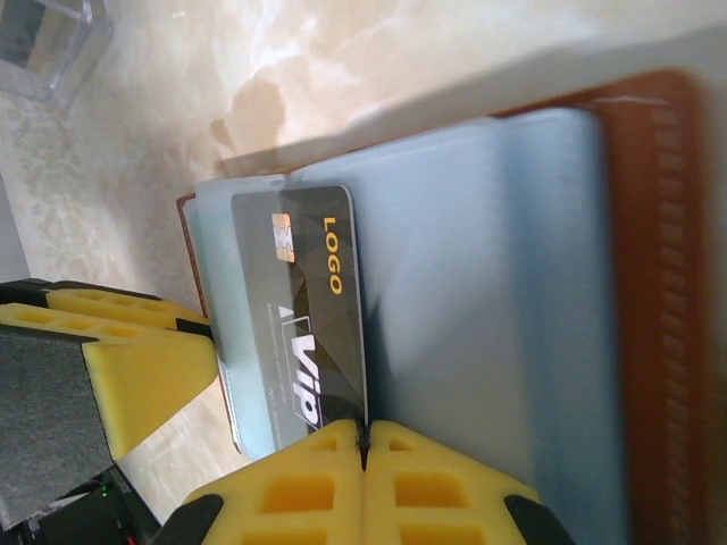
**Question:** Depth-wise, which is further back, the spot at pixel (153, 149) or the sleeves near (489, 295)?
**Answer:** The spot at pixel (153, 149).

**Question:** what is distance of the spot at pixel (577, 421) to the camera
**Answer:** 6.1 centimeters.

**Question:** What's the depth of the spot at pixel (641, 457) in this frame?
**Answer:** 6.5 centimeters.

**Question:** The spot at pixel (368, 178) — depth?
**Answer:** 7.5 centimeters.

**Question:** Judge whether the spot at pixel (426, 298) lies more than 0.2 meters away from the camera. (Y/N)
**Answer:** N.

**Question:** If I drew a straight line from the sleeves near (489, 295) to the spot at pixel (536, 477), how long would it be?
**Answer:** 2.8 centimeters.

